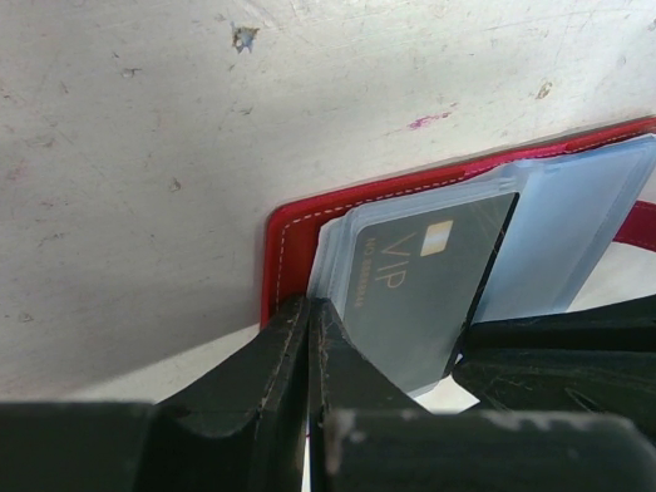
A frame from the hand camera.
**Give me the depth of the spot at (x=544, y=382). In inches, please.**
Depth: 6.8 in.

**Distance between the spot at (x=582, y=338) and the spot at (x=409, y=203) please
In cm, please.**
~8.9 cm

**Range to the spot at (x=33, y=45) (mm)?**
79 mm or so.

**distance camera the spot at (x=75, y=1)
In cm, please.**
I'd estimate 7.8 cm.

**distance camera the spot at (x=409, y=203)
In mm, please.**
Maybe 141 mm.

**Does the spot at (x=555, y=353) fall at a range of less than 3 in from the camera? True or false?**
false

